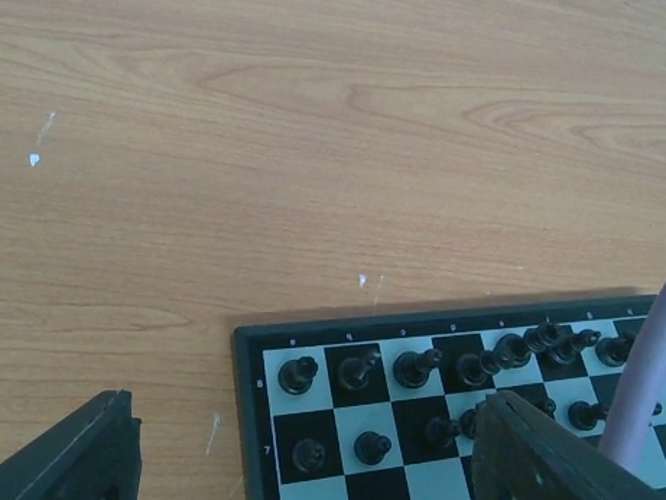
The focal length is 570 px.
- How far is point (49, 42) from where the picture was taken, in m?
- 0.353 m
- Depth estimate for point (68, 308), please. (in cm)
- 28.9 cm
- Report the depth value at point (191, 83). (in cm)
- 37.0 cm
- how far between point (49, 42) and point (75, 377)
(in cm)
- 22.2 cm
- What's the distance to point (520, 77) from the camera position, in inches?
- 18.2 in
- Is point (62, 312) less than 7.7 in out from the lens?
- No
